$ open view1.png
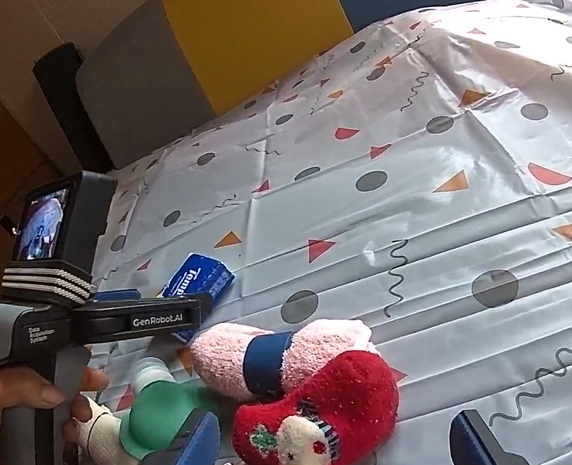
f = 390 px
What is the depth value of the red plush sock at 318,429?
16.6 centimeters
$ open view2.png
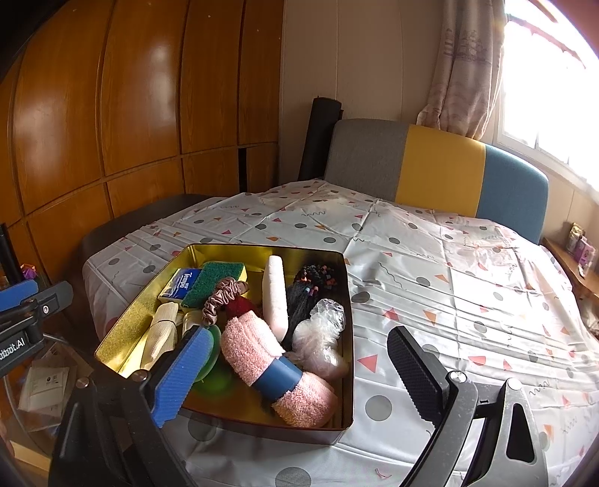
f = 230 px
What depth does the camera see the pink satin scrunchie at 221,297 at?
25.5 centimeters
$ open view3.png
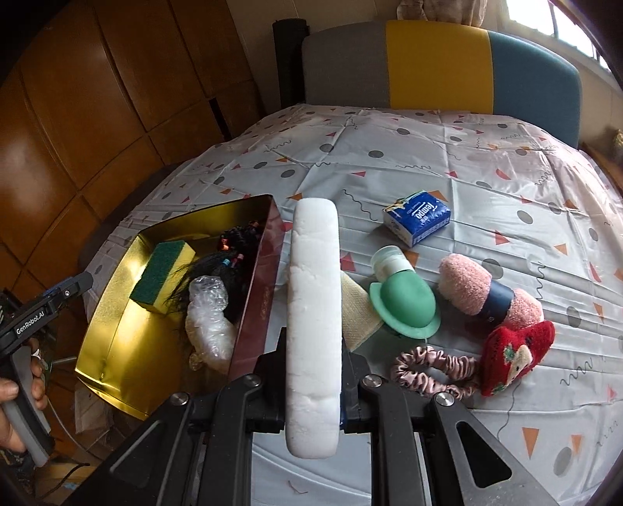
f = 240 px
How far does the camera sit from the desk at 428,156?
38.9 centimeters
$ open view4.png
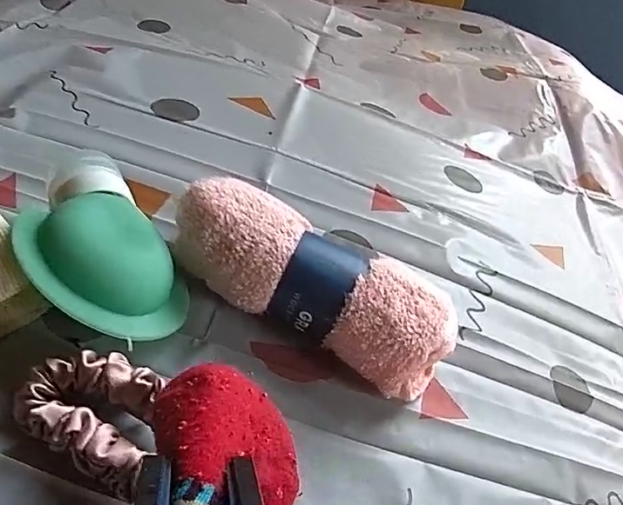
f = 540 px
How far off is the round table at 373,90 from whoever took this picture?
45.5 centimeters
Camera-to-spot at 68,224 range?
17.6 centimeters
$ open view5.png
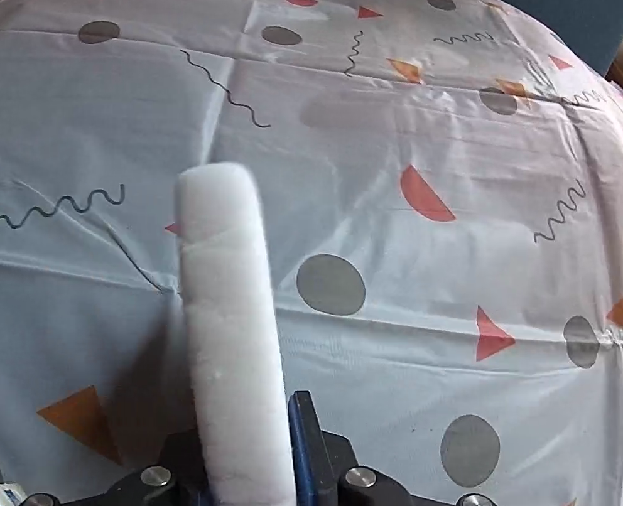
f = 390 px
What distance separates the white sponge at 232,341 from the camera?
7.8 centimeters
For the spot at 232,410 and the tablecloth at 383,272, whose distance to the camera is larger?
the tablecloth at 383,272
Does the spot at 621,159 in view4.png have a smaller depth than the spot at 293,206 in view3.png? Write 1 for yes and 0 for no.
0
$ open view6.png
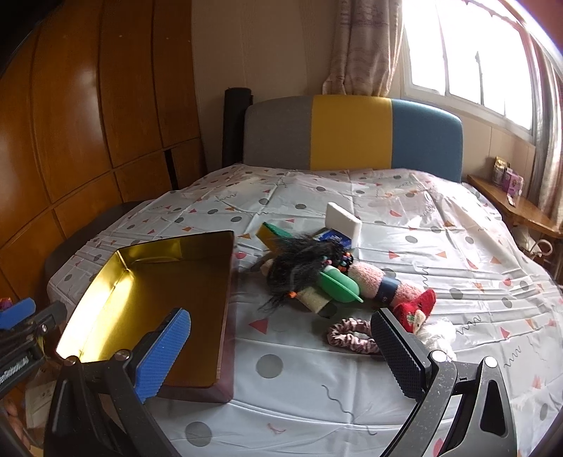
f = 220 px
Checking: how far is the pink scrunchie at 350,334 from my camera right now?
23.8 centimeters
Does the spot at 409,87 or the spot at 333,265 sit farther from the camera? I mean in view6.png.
the spot at 409,87
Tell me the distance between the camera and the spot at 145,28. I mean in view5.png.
22.9 centimeters
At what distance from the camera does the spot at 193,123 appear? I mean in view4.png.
32.0 centimeters
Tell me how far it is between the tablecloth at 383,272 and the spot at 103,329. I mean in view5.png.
12.1 centimeters
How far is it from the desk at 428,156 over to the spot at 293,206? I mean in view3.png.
29.4 centimeters
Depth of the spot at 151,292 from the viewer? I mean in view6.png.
32.9 centimeters
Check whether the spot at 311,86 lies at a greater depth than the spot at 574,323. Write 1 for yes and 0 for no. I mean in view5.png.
1
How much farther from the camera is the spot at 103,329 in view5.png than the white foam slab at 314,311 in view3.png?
5.0 centimeters
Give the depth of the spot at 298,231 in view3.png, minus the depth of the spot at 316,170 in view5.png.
-10.9 centimeters
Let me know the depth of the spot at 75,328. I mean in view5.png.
12.4 centimeters
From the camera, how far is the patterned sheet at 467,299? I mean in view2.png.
35.0 centimeters
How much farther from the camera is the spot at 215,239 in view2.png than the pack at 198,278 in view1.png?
18.6 centimeters
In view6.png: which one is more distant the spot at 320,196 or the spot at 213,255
the spot at 320,196
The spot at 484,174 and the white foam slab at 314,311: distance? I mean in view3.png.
44.6 centimeters
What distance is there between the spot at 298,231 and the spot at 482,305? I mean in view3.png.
18.3 centimeters
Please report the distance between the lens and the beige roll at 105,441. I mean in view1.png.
24.0 centimeters
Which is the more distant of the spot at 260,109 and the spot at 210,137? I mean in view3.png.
the spot at 260,109
